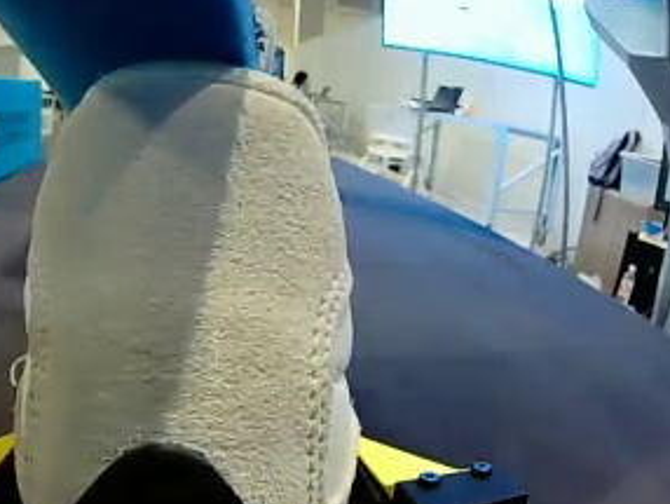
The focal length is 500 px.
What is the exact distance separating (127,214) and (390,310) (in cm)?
26.8

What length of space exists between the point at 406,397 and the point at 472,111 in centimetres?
411.0

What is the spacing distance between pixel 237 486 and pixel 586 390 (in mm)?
257

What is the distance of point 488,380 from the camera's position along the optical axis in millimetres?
257

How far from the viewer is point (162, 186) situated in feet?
0.243

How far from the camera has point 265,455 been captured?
0.236ft

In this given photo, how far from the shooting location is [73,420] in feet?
0.219

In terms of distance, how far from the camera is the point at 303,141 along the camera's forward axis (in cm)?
8.5

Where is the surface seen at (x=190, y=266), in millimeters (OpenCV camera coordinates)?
(-22, 2, 73)

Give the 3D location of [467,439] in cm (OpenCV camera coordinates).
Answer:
(6.2, 8.0, 20.3)

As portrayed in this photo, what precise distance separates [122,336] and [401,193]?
755mm

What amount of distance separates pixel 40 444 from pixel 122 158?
0.165ft

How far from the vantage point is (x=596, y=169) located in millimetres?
2915

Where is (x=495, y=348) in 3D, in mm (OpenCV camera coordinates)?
(103, 58, 296)

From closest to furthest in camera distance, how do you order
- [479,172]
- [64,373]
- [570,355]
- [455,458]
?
[64,373]
[455,458]
[570,355]
[479,172]

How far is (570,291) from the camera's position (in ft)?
1.430

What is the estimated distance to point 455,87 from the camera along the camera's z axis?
13.071ft

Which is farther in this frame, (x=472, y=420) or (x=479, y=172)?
(x=479, y=172)

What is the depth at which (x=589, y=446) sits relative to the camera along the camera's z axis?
0.206m

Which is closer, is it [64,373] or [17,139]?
[64,373]

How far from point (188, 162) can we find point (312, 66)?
594.4 centimetres

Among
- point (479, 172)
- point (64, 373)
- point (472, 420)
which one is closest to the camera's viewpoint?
point (64, 373)

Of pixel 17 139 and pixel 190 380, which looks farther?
pixel 17 139
